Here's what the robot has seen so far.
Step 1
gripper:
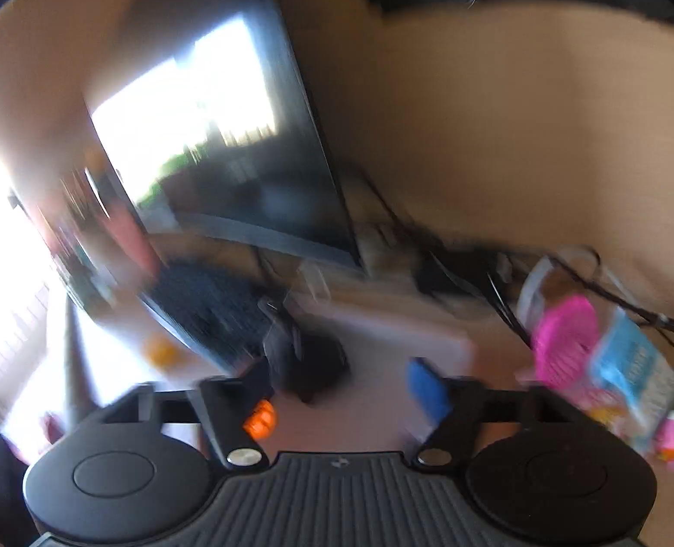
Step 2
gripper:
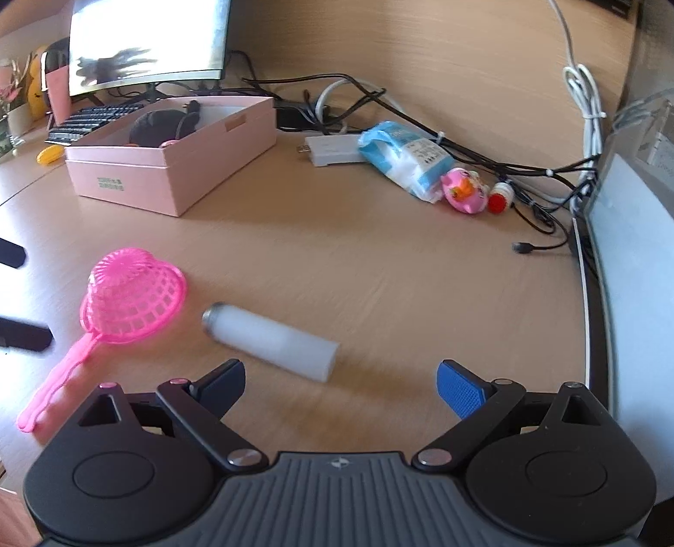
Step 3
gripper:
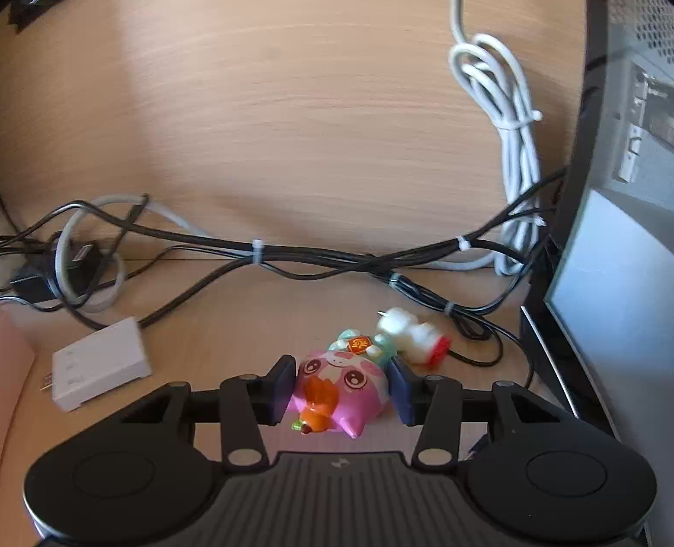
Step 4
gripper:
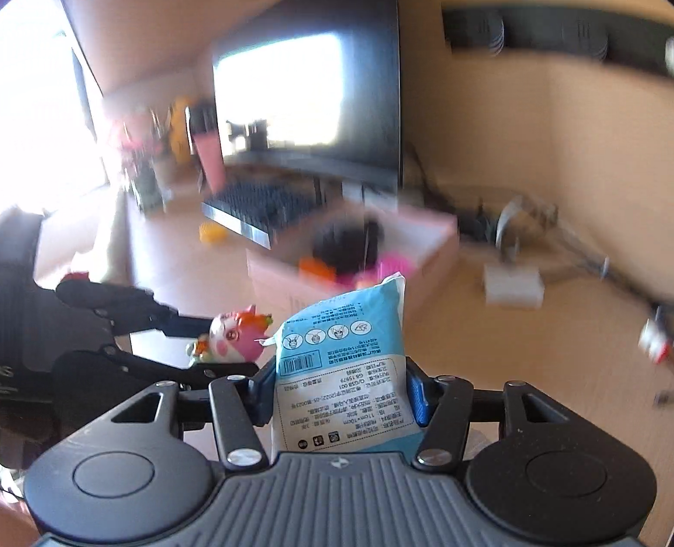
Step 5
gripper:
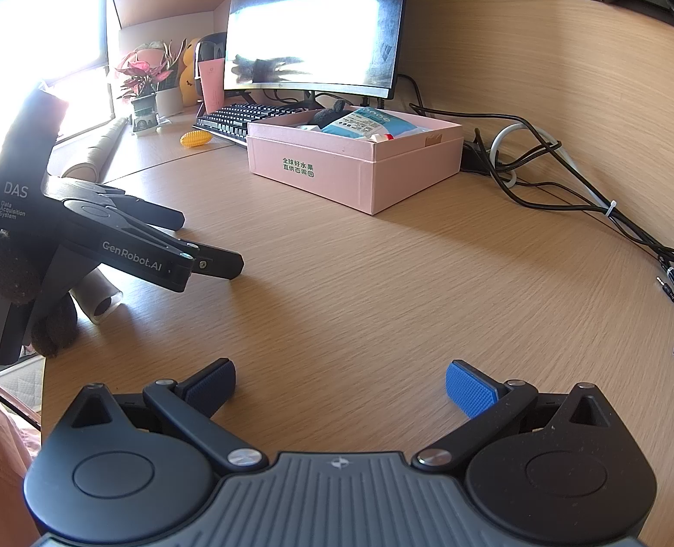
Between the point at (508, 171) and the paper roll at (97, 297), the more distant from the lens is the point at (508, 171).
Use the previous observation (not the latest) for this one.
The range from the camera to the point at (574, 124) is 30.6 centimetres.
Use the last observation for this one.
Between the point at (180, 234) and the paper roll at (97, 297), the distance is 11.3 centimetres.
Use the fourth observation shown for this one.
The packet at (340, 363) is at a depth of 11.7 centimetres.
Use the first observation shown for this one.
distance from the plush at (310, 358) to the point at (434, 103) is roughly 28.2 centimetres
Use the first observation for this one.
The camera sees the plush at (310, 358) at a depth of 31.4 centimetres.
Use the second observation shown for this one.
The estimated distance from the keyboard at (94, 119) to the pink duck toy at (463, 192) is 69.1 centimetres.
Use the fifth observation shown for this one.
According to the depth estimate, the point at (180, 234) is 27.6 centimetres from the camera.
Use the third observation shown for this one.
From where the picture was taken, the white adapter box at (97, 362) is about 16.3 centimetres away.
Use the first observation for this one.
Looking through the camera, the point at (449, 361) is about 26.0 centimetres away.
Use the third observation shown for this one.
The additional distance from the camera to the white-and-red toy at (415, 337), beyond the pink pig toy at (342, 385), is 7.0 centimetres.
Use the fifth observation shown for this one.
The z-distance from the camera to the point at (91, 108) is 192.9 centimetres.
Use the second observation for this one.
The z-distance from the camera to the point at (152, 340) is 17.5 centimetres.
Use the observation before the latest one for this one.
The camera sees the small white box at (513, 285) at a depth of 35.1 centimetres.
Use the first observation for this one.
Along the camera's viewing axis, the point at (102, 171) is 71.5 centimetres out.
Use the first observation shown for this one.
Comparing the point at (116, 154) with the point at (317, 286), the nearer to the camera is the point at (317, 286).
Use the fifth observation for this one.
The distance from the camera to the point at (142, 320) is 18.5 centimetres.
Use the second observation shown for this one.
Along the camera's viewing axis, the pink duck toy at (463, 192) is 28.7 centimetres out.
